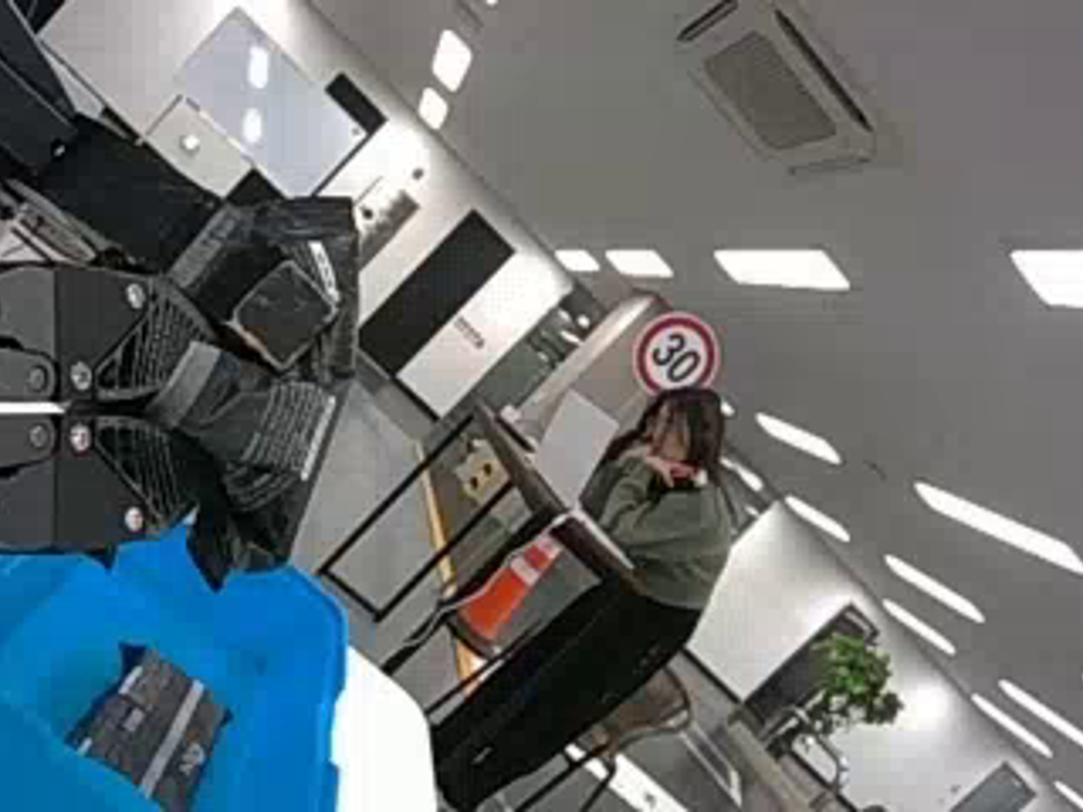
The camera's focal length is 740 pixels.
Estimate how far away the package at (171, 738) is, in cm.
47.7
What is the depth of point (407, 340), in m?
7.199
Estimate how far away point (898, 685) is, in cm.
638.3
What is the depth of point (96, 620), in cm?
51.8
